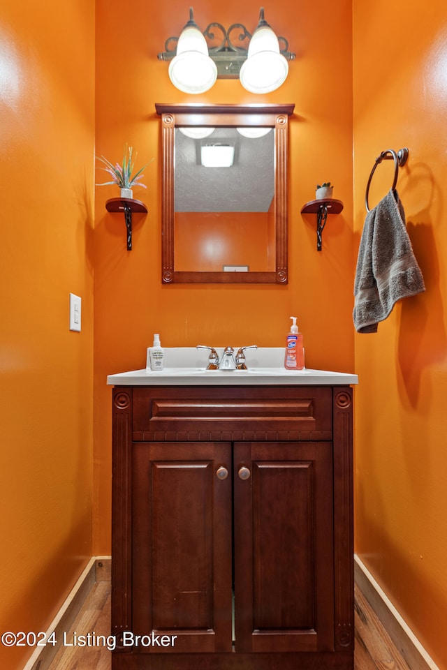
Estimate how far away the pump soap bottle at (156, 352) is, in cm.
131.7
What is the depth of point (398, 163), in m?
1.10
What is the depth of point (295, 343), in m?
1.34
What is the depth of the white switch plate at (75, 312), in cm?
128.0
